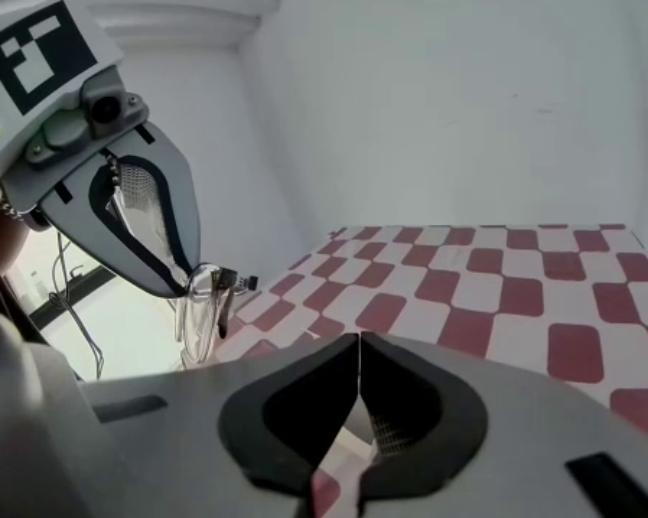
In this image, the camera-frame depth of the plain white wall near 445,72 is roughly 61.0 cm.
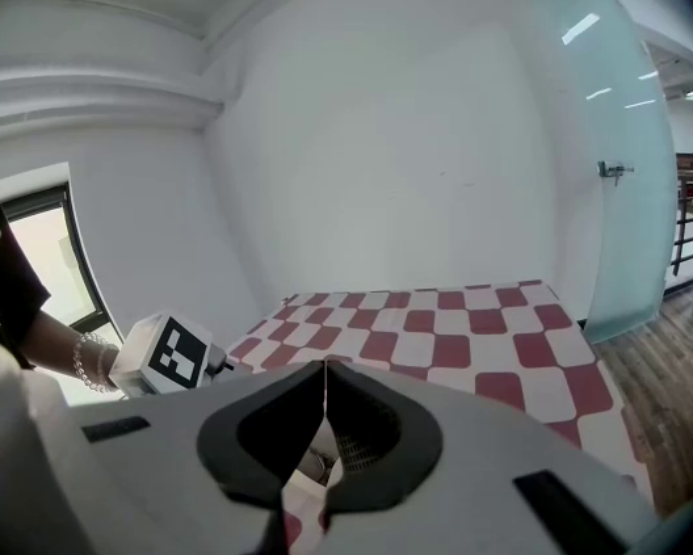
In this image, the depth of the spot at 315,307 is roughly 61.6 cm.
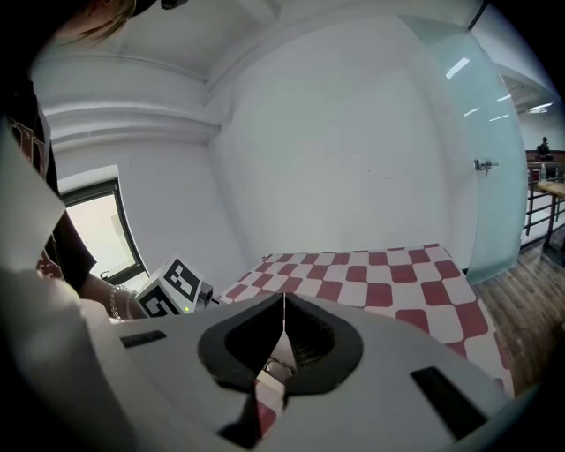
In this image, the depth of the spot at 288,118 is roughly 90.9 cm.
